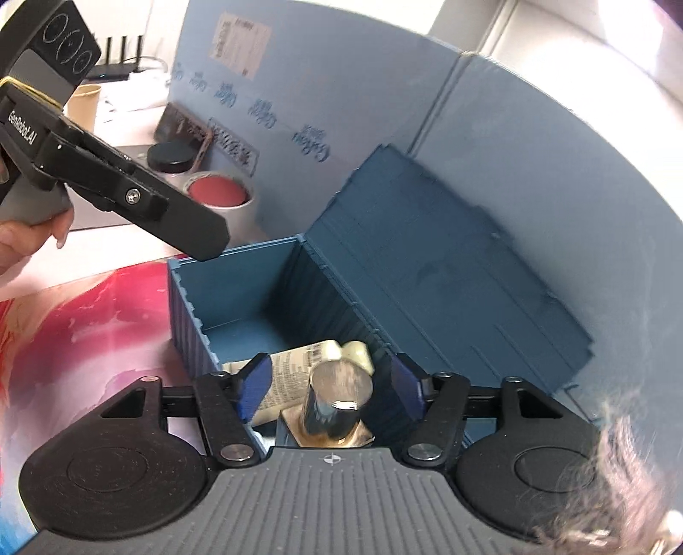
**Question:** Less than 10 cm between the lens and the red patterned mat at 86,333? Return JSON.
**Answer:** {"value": false}

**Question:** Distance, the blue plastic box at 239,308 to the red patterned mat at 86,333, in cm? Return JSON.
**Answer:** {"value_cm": 15.0}

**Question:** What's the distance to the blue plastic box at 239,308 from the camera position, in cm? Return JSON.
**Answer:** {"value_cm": 27.5}

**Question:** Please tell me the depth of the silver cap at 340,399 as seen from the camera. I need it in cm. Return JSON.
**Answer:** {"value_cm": 12.0}

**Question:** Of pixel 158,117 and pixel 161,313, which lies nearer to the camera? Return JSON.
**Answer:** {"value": "pixel 161,313"}

